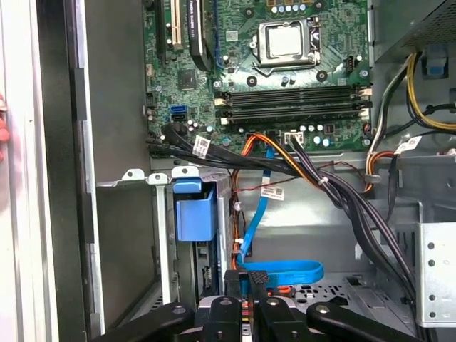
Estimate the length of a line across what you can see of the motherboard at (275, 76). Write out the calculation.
True size: about 24.7 cm
Edges: (146, 76), (370, 76)
Size in pixels = 370 - 146 = 224 px
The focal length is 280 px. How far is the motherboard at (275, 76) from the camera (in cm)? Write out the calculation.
Distance from the camera = focal length * true size / size in pixels = 280 * 24.7 / 224 = 30.9 cm
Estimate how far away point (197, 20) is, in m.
0.25
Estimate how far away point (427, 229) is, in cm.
16.1
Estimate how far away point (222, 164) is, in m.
0.26
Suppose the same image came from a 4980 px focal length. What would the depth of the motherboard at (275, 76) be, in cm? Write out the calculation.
Distance from the camera = focal length * true size / size in pixels = 4980 * 24.7 / 224 = 549.1 cm
